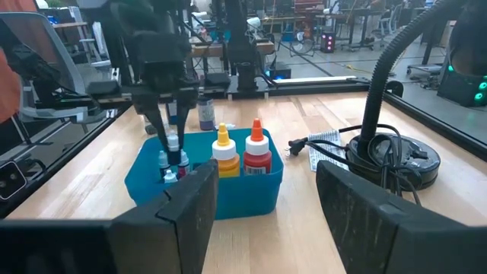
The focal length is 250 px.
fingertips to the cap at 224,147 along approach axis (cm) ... 15.4
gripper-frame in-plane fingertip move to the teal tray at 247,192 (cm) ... 0.8 left and 10.1 down
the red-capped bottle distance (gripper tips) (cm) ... 16.7
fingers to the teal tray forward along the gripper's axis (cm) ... 14.4
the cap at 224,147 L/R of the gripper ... left
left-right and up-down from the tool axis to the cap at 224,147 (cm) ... 3.4 left and 4.9 down
